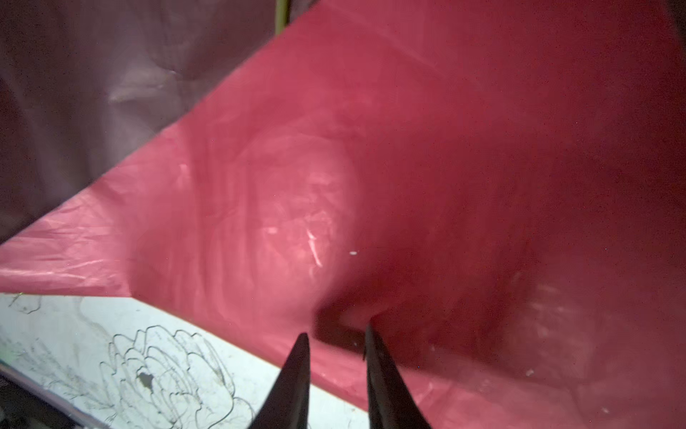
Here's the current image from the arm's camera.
Looking at the spot at <179, 67> and the spot at <557, 141>, the one further back is the spot at <179, 67>.
The estimated depth of the spot at <387, 256> from the camera is 97mm.
Relative to the camera, the spot at <570, 72> sits at a depth of 69mm.
Looking at the spot at <562, 331> and the spot at <213, 334>, the one further back is the spot at <213, 334>.
Along the camera's viewing axis, the spot at <91, 294> is 159mm out.
The spot at <213, 334> lies at a distance from the spot at <557, 141> of about 173mm.
Going straight from the spot at <570, 72> to the spot at <91, 294> covers 261mm.
